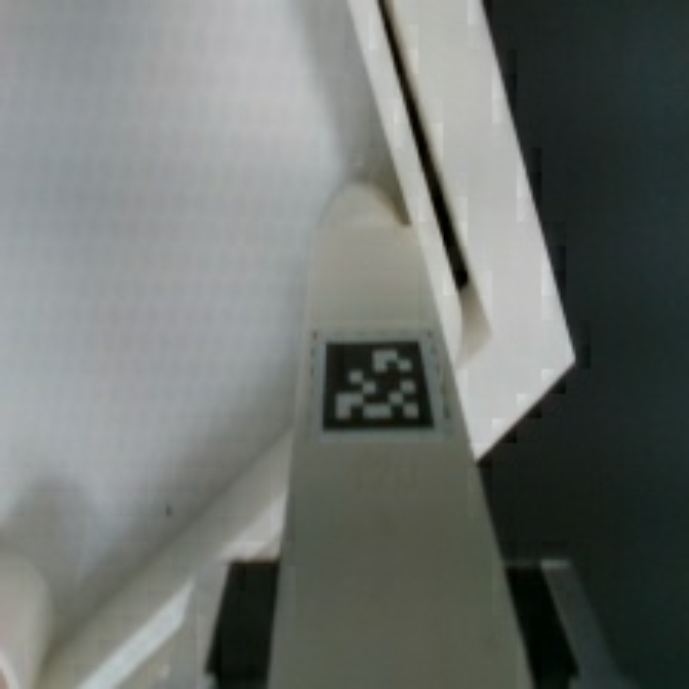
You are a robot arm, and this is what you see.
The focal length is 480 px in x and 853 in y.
camera proximity point (253, 78) vs point (607, 459) - Point (253, 78)
camera proximity point (453, 38) vs point (595, 176) - Point (453, 38)
real distance point (567, 90) to point (607, 459) - 3 in
Euclidean distance point (595, 176) to point (4, 173) - 8 in
depth reading for point (4, 173) - 6 in
point (269, 158) depth estimate - 7 in
point (567, 90) depth from viewpoint - 7 in
